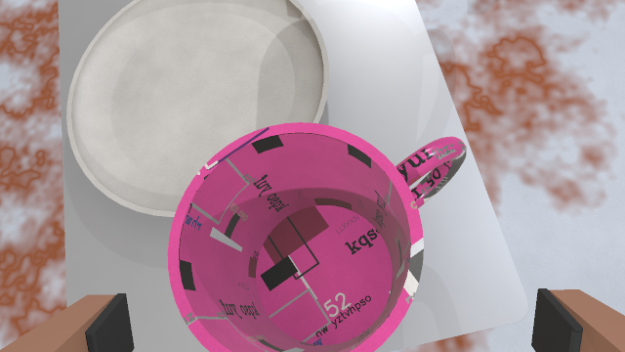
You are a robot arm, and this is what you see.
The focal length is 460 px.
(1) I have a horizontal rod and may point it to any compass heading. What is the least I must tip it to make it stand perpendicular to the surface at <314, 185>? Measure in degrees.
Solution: 3°
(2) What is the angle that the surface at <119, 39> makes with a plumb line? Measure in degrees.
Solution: 63°
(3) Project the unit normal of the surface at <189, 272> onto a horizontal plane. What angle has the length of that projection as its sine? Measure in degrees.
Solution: 88°
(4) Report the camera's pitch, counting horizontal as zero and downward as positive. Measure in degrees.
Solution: 69°
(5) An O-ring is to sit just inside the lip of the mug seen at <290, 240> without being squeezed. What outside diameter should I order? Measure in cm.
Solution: 9 cm
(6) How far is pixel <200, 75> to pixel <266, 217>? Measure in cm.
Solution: 12 cm
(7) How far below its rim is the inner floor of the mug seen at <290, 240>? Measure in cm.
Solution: 9 cm
